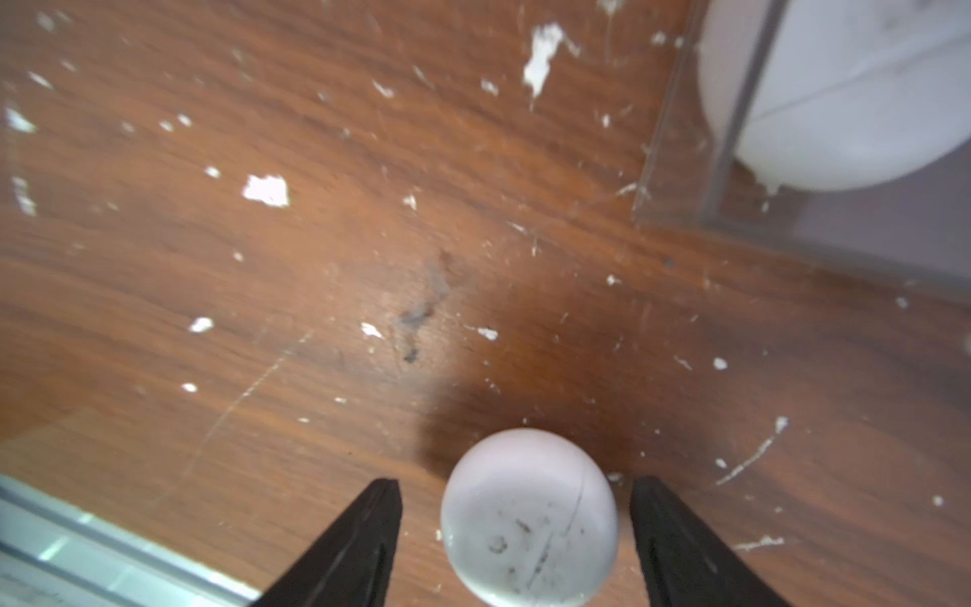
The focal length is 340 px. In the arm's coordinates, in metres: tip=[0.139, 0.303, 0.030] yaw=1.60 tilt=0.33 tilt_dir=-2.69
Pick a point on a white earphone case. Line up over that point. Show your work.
White earphone case: pixel (529, 520)
Going straight down, the gripper lands at: (503, 498)
Offset right in the picture ≈ 0.007 m
Offset up in the picture ≈ 0.002 m
Picture right, in the arm's axes = (cos(yaw), sin(yaw)) = (cos(1.60), sin(1.60)) = (-0.029, 1.000)
Picture up, in the arm's axes = (-sin(yaw), cos(yaw)) = (-1.000, -0.029)
Move = offset right · picture right + offset up · picture up = 0.007 · (-0.029, 1.000) + 0.002 · (-1.000, -0.029) = (-0.002, 0.007) m
Goal = tip + move = (0.139, 0.303) + (-0.002, 0.007) = (0.137, 0.310) m
Distance to move = √((-0.002)² + 0.007²) = 0.007 m
Lined up before moving (within 0.02 m)? 0.007 < 0.02, so yes
